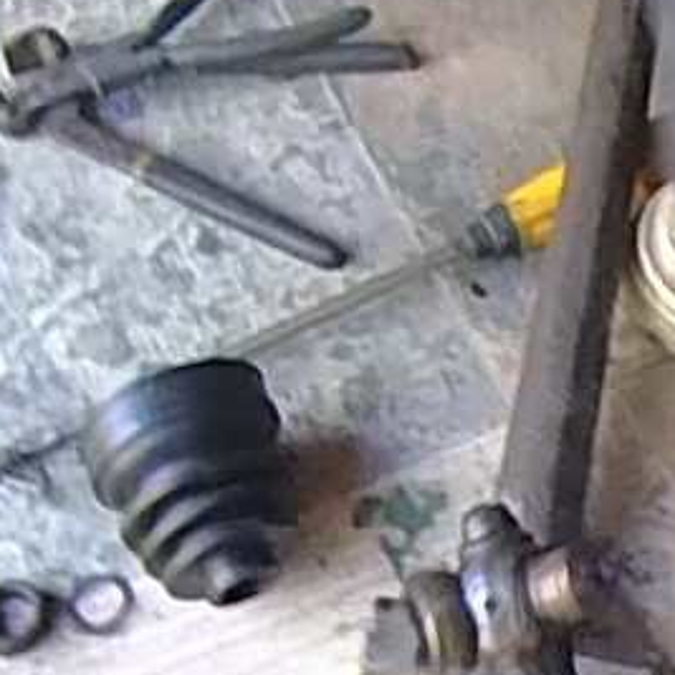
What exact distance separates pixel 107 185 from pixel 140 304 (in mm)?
75

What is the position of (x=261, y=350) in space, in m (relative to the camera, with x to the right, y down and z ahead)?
(-0.034, 0.006, 0.658)

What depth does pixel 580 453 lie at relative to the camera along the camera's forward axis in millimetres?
570

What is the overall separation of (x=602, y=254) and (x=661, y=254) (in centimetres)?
2.4

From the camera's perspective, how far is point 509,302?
2.198 feet

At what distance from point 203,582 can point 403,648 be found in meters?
0.08

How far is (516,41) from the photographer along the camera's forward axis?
763 mm

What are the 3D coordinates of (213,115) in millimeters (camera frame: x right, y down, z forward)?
(-62, -111, 753)

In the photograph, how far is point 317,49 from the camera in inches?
29.45

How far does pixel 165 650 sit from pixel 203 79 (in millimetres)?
306

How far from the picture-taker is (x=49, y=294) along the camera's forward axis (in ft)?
2.28

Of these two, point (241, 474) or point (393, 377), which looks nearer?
point (241, 474)

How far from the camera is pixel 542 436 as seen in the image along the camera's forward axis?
567 millimetres

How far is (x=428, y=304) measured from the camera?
2.194 ft

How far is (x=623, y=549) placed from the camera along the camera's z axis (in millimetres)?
589

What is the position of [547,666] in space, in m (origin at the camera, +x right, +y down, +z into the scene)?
(0.055, 0.087, 0.379)

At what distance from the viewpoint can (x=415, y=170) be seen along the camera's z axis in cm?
71.7

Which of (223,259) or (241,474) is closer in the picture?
(241,474)

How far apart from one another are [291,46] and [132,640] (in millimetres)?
314

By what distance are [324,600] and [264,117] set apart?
10.73 inches
